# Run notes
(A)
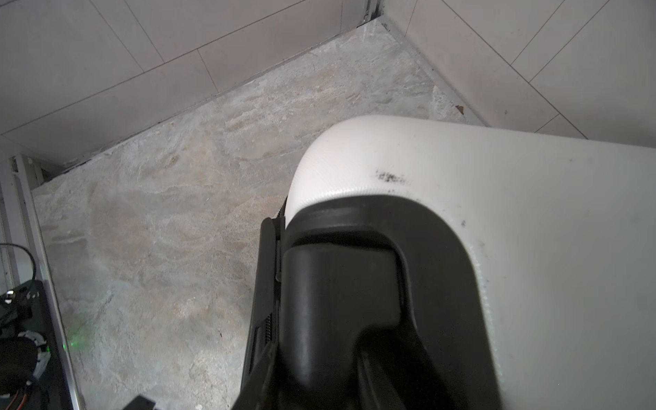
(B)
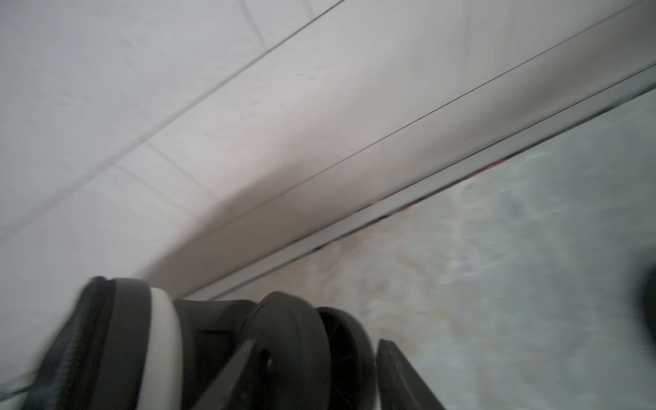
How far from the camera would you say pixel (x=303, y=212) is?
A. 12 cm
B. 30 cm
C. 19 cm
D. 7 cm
B. 30 cm
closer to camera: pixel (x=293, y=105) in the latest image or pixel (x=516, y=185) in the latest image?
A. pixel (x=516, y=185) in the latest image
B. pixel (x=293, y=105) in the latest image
B. pixel (x=293, y=105) in the latest image
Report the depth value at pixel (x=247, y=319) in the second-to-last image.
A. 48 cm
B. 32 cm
B. 32 cm
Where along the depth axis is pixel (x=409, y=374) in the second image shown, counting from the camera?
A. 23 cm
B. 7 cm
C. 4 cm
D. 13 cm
B. 7 cm
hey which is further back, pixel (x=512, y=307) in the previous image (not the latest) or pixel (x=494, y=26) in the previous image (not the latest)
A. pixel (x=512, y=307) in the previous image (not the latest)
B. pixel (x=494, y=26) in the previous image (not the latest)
B. pixel (x=494, y=26) in the previous image (not the latest)
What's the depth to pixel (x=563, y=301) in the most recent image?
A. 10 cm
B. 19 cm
B. 19 cm
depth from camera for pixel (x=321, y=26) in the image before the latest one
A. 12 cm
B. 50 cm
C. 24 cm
B. 50 cm
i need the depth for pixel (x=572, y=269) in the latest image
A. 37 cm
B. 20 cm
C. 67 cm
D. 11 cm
B. 20 cm
